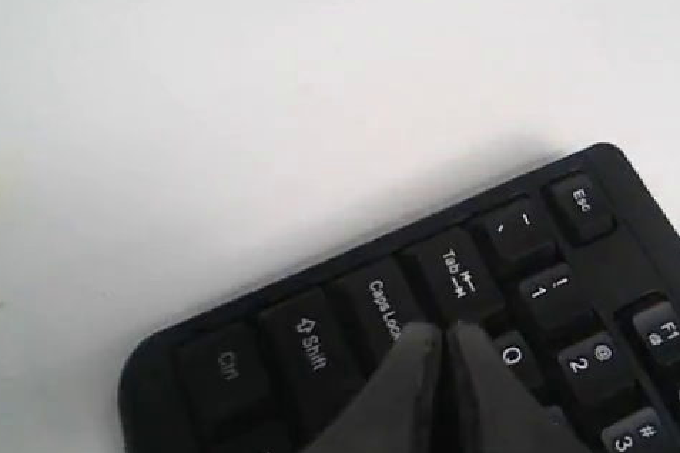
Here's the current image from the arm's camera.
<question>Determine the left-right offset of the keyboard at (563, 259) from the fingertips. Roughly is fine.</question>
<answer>Right: 3 centimetres.</answer>
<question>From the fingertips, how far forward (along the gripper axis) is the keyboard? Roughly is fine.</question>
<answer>Approximately 6 centimetres.</answer>
